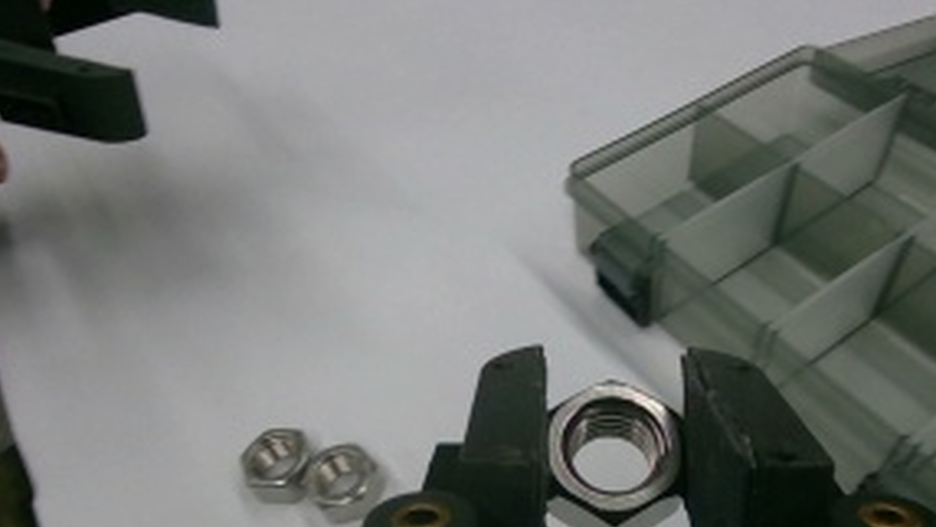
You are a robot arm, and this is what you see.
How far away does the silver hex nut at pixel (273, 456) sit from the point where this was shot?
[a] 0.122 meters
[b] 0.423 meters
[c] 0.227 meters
c
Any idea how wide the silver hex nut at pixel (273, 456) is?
0.018 meters
